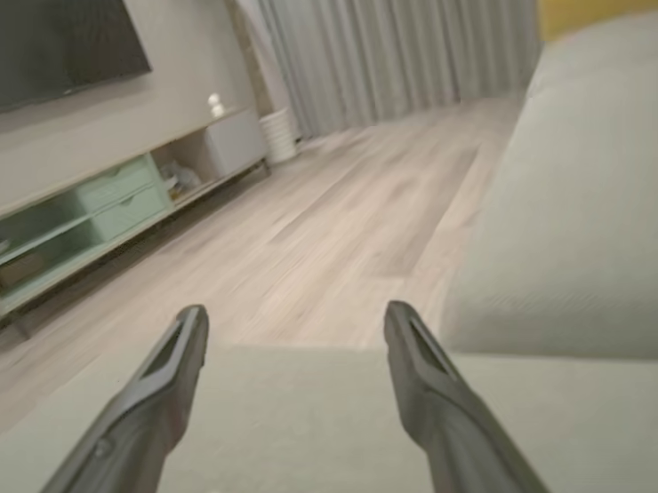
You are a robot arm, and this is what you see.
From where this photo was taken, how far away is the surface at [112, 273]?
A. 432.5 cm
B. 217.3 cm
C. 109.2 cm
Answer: B
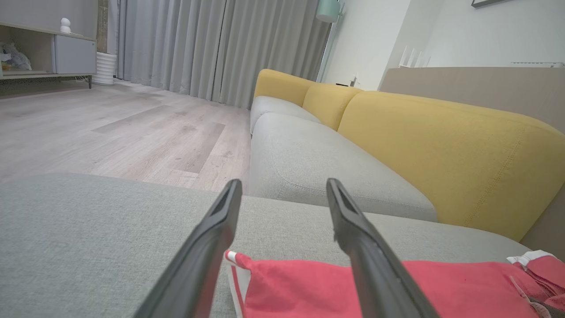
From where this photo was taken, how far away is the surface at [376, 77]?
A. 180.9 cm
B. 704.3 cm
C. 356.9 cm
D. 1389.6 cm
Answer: A
